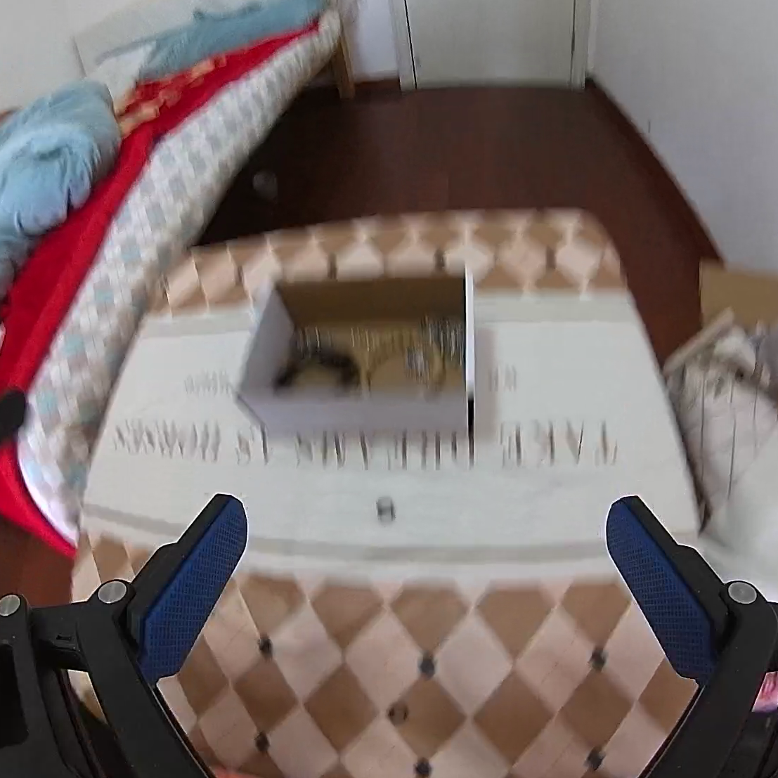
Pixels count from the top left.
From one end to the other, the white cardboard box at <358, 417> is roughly 19.5 cm.
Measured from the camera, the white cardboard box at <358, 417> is 32.3 cm away.
